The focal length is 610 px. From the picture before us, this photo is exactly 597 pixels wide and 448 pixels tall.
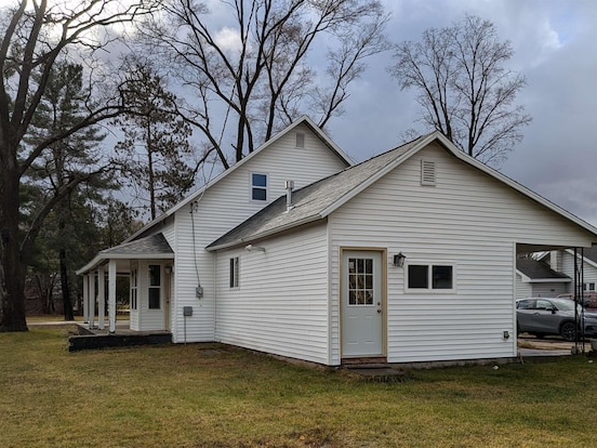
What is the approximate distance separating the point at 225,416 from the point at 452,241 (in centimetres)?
666

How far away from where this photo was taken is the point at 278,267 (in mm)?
13434

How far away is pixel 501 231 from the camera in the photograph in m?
12.9

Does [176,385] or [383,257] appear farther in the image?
[383,257]

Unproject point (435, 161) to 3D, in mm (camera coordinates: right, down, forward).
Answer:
(2817, -1280, 12452)

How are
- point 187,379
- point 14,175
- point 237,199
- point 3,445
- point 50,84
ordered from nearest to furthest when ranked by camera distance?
point 3,445 < point 187,379 < point 237,199 < point 14,175 < point 50,84

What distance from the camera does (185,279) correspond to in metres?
17.4

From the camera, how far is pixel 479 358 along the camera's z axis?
12470mm

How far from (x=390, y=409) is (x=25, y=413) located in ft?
15.3

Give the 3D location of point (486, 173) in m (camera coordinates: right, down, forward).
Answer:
(3.96, -1.06, 12.73)

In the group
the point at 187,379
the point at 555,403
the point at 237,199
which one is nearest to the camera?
the point at 555,403

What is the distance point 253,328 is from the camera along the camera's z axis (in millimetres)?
14907

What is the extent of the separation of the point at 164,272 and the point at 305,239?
26.4 feet

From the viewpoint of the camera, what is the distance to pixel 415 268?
12.1 m

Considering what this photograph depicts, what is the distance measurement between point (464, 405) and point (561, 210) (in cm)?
655

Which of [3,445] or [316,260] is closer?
[3,445]

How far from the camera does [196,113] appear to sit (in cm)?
3064

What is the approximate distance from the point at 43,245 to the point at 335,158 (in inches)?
988

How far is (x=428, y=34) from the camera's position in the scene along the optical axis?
33.7m

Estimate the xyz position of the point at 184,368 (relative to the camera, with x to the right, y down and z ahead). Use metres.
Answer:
(-2.24, 2.84, 12.03)

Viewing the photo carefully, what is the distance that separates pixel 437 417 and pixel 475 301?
5.49 metres

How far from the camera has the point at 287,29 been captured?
30.8 meters

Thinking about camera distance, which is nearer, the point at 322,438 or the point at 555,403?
the point at 322,438
